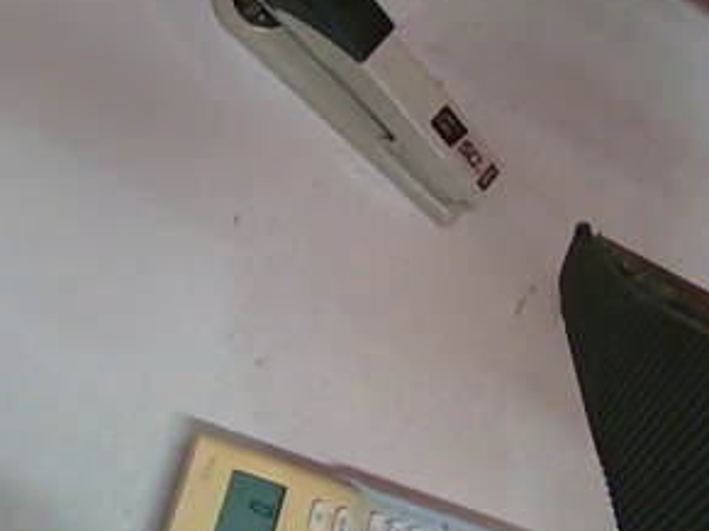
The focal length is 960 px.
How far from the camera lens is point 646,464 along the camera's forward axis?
0.123 m

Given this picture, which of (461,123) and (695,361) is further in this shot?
(461,123)

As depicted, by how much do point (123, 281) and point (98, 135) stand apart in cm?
6.2

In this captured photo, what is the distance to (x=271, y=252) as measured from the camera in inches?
16.19

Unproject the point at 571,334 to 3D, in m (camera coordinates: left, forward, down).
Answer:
(-0.032, 0.150, 0.010)

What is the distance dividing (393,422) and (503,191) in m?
0.122

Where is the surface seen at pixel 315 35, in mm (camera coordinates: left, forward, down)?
(16, 394, -97)

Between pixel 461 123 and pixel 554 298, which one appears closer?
pixel 461 123

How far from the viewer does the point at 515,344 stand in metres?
0.447

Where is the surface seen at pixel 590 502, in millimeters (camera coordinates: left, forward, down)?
(-102, 446, 102)

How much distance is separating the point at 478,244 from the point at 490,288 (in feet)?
0.068

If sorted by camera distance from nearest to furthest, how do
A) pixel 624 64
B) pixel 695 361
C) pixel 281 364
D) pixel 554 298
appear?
pixel 695 361 < pixel 281 364 < pixel 554 298 < pixel 624 64

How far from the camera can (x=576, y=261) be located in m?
0.148

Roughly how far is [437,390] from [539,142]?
0.134 m

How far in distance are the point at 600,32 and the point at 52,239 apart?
0.301m

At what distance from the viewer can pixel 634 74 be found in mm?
504

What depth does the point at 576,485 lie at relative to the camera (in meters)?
0.445

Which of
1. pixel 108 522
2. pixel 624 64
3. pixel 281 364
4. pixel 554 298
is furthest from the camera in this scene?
pixel 624 64

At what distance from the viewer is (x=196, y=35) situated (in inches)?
16.39

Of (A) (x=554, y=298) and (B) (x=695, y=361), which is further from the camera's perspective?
(A) (x=554, y=298)

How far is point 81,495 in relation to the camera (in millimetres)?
365

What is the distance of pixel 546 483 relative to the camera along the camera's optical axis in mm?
439

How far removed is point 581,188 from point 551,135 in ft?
0.097
